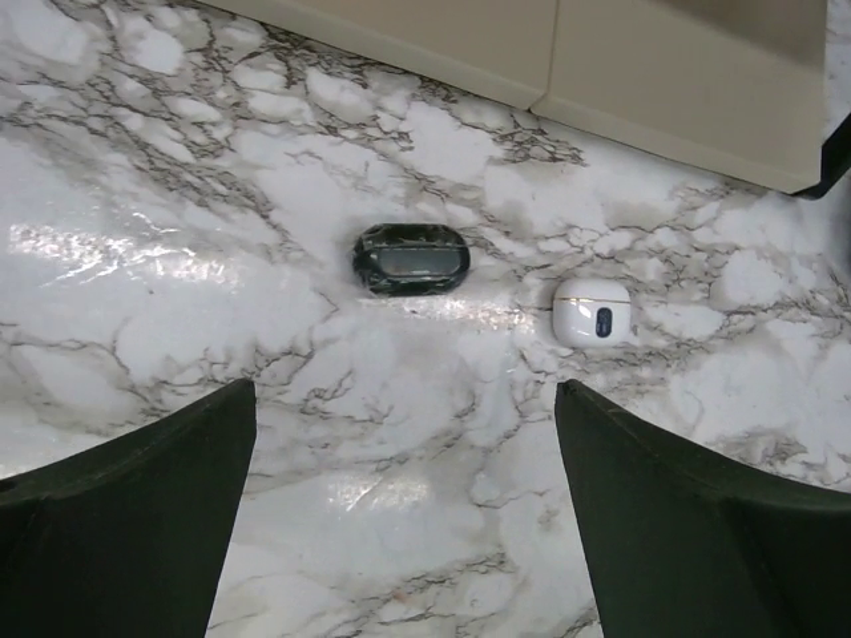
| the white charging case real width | 0.051 meters |
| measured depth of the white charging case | 0.320 meters |
